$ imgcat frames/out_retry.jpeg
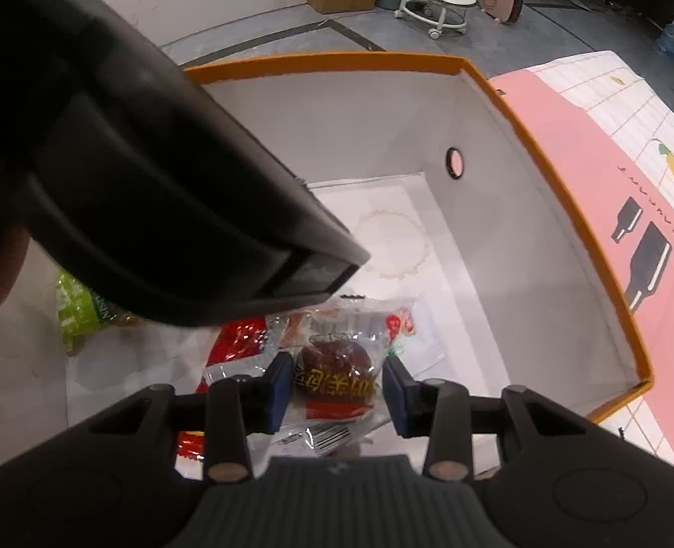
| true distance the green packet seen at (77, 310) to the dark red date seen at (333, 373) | 166 mm. |
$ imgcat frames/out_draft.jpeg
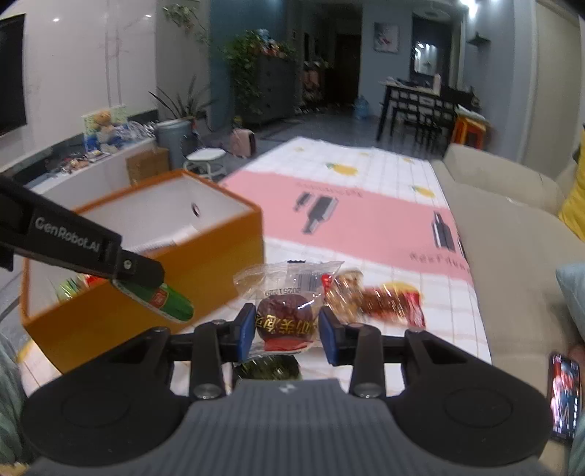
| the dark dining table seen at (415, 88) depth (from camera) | 2616 mm. |
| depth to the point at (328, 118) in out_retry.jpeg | 220 mm. |
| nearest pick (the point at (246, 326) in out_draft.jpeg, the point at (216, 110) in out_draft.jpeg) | The point at (246, 326) in out_draft.jpeg. |
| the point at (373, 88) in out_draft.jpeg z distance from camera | 4197 mm. |
